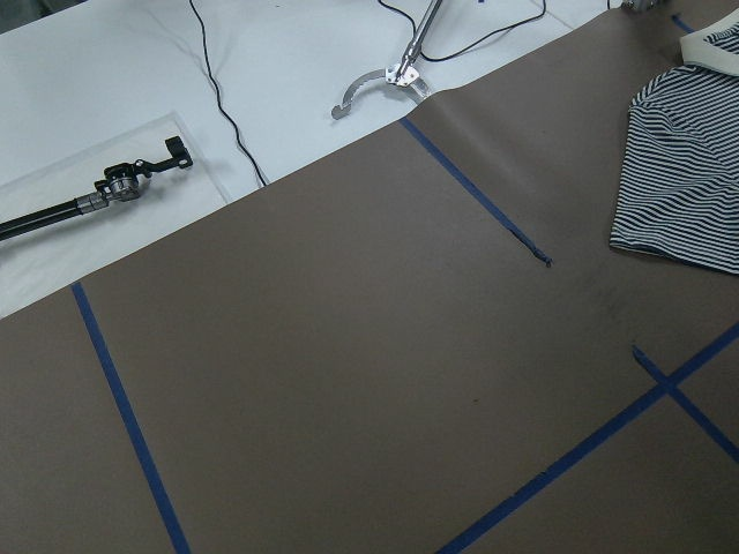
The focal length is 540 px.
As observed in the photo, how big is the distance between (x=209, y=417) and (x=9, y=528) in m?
0.174

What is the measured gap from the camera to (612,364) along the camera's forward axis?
47.3 cm

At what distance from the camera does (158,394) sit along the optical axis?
479mm

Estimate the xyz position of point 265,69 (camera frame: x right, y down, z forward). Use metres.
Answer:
(-0.168, -0.337, 0.860)

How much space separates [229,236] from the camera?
0.565m

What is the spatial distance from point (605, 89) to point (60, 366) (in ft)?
2.200

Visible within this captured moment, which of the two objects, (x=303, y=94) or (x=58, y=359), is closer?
(x=58, y=359)

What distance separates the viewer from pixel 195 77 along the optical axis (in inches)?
33.74

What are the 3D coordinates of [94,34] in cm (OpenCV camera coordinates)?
(-47.8, -42.7, 92.7)

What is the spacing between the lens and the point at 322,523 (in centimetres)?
41.9

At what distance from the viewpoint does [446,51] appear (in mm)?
864

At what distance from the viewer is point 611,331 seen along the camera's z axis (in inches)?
19.24

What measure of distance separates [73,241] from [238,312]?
0.330 m

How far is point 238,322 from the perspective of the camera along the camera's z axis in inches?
20.17

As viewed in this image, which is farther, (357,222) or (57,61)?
(57,61)

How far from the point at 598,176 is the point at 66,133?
746 mm

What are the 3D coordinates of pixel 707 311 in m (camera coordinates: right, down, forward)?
(0.311, 0.028, 0.494)

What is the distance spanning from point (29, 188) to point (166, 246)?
13.32 inches

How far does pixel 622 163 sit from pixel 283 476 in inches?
18.82

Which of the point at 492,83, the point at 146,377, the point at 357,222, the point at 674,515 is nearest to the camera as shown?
the point at 674,515

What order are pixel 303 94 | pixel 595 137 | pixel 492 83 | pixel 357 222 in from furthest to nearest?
1. pixel 303 94
2. pixel 492 83
3. pixel 595 137
4. pixel 357 222

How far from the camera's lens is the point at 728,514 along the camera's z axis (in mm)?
407

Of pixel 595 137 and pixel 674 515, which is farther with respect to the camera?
pixel 595 137
